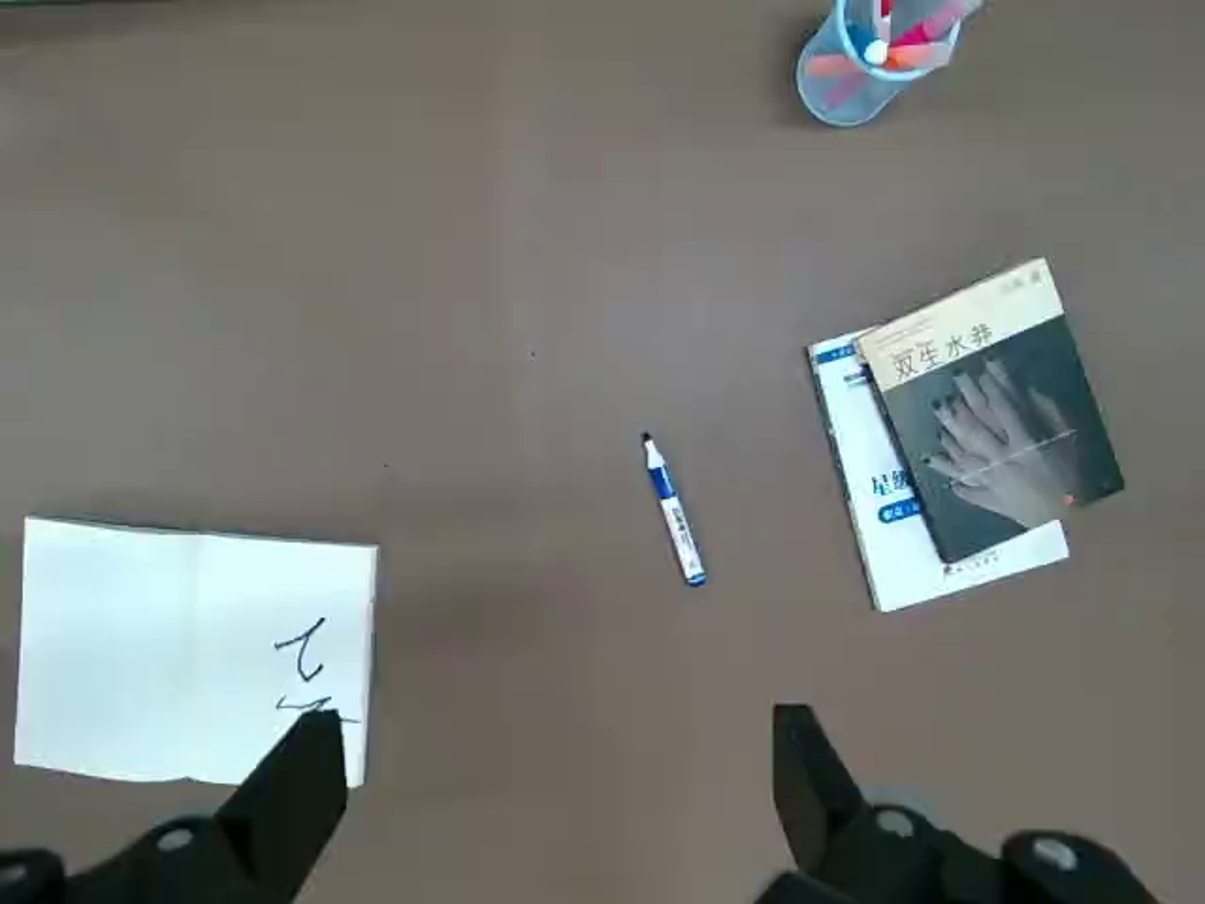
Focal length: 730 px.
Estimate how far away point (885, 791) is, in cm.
64.6
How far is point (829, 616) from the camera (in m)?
0.635
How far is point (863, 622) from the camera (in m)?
0.636
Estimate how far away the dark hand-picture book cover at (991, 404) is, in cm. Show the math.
Actual size ≈ 20.7 cm
Opposite edges: (950, 298), (1038, 525)
Apparent size = √((1038 - 950)² + (525 - 298)²) = 243 px
Depth = focal length × actual size / apparent size = 730 × 20.7 / 243 = 62.2 cm
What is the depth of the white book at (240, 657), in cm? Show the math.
Actual size ≈ 29.0 cm
Opposite edges: (21, 646), (370, 664)
Apparent size = √((370 - 21)² + (664 - 646)²) = 349 px
Depth = focal length × actual size / apparent size = 730 × 29.0 / 349 = 60.7 cm
